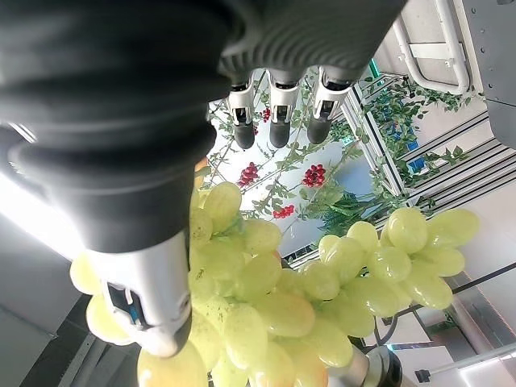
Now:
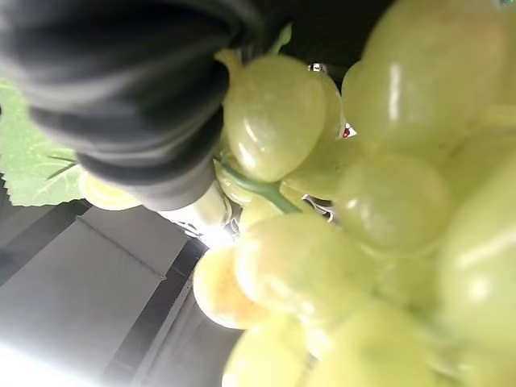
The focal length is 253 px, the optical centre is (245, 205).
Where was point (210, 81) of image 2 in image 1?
moved
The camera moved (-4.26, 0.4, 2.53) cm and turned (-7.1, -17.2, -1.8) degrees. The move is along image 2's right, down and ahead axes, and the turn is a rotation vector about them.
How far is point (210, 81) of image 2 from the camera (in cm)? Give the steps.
Same point in image 1: it moved, so can't triangulate
Depth by eye: about 6.2 cm
